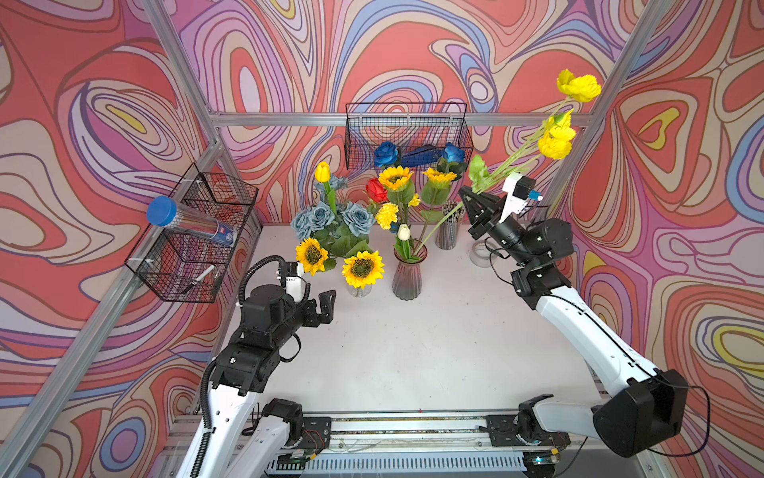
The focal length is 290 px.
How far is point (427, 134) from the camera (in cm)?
98.7
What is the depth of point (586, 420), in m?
0.503
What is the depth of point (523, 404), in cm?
68.2
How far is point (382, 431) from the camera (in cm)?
76.1
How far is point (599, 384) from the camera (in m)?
0.848
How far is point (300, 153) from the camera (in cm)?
102.6
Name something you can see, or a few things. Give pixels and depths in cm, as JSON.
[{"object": "blue object in basket", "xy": [427, 154], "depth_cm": 91.7}, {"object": "left blue rose", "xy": [385, 153], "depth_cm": 75.5}, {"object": "blue capped pencil tube", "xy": [167, 212], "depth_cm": 62.4}]
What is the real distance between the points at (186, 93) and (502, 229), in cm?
92.2
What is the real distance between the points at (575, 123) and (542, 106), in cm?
12.1
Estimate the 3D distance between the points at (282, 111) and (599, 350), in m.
0.990
